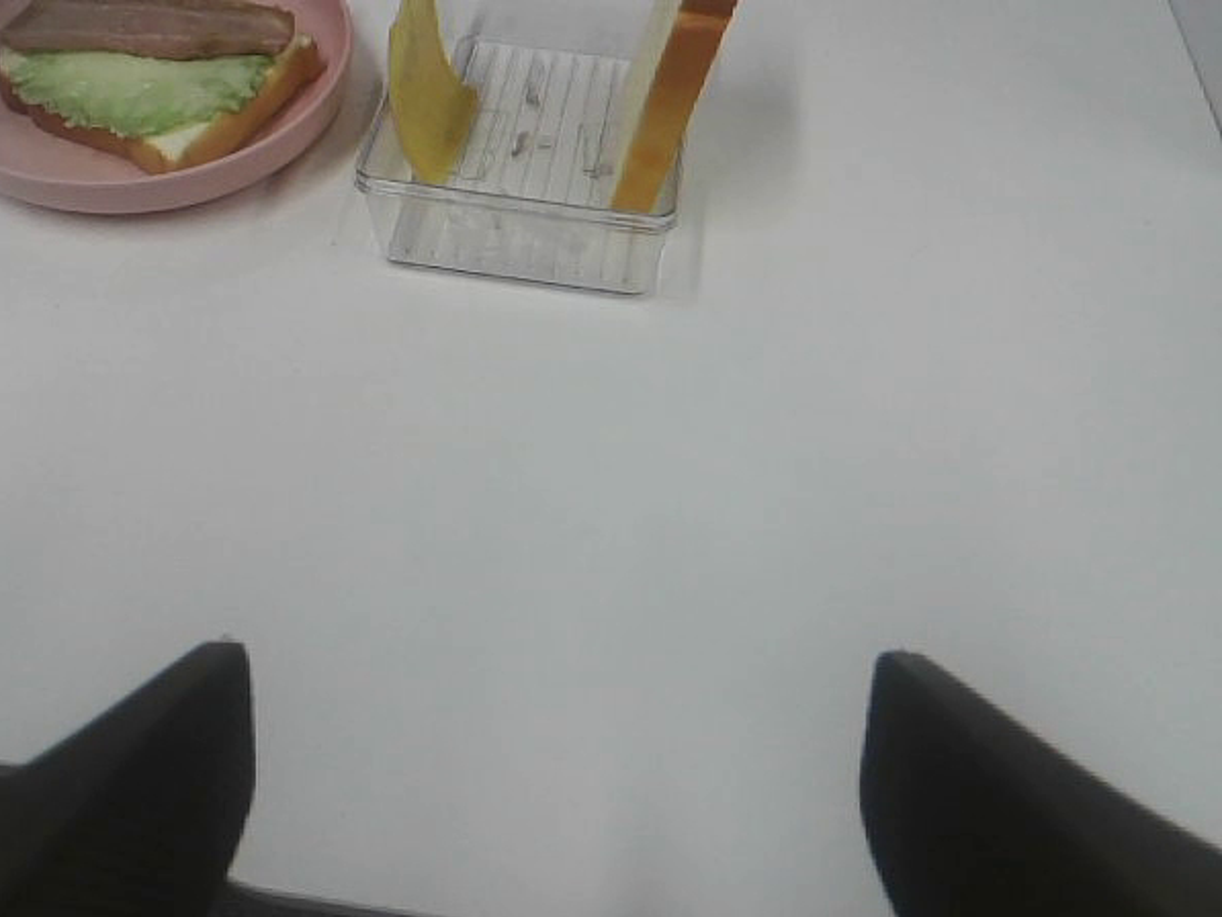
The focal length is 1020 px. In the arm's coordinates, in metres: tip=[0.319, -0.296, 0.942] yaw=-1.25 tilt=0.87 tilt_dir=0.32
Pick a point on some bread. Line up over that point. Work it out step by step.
Bread: at (191, 144)
Spot straight below the gripper: (551, 905)
Gap right in the image ≈ -0.158 m
Gap up in the image ≈ 0.310 m
Image right, in the arm's axes = (cos(yaw), sin(yaw)) = (cos(-1.25), sin(-1.25)) = (0.315, -0.949)
Image up, in the arm's axes = (-sin(yaw), cos(yaw)) = (0.949, 0.315)
Move = gap right × image right + gap up × image up = -0.158 × (0.315, -0.949) + 0.310 × (0.949, 0.315) = (0.244, 0.248) m
New position = tip + move = (0.319, -0.296) + (0.244, 0.248) = (0.563, -0.048) m
Distance to move = √(0.244² + 0.248²) = 0.348 m
Lined up to begin with (within 0.02 m)? 0.348 ≥ 0.02, so no
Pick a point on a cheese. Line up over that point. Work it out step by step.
Cheese: at (432, 107)
Spot straight below the gripper: (551, 905)
Gap right in the image ≈ -0.055 m
Gap up in the image ≈ 0.336 m
Image right, in the arm's axes = (cos(yaw), sin(yaw)) = (cos(-1.25), sin(-1.25)) = (0.315, -0.949)
Image up, in the arm's axes = (-sin(yaw), cos(yaw)) = (0.949, 0.315)
Move = gap right × image right + gap up × image up = -0.055 × (0.315, -0.949) + 0.336 × (0.949, 0.315) = (0.302, 0.158) m
New position = tip + move = (0.319, -0.296) + (0.302, 0.158) = (0.621, -0.138) m
Distance to move = √(0.302² + 0.158²) = 0.341 m
Lined up to begin with (within 0.02 m)? 0.341 ≥ 0.02, so no
